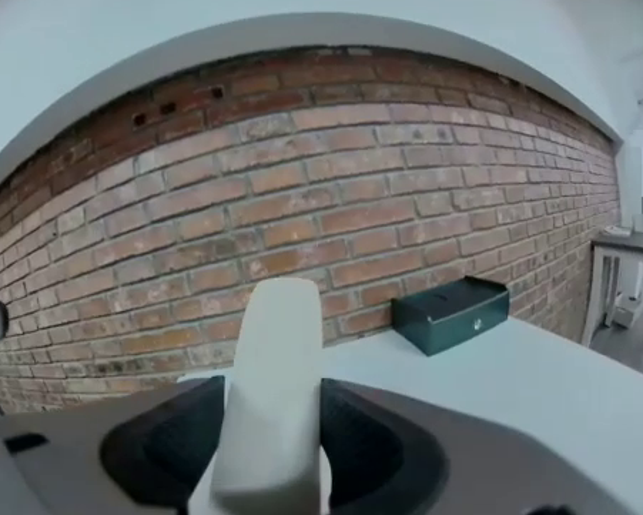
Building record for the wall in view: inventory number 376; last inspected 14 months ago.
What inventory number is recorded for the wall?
The inventory number recorded for the wall is 376.
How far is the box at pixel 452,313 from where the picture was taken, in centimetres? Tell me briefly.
39.5 centimetres.
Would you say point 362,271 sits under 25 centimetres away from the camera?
no
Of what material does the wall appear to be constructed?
Brick and mortar
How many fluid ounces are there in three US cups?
24 US fluid ounces
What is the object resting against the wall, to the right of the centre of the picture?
It is a dark green box with a small round fitting on its front.
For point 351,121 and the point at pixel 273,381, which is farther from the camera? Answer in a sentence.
That's point 351,121.
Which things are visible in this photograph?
The photograph shows a brick wall, a white tabletop, a dark green box, a pale elongated object and black gripper fingers.
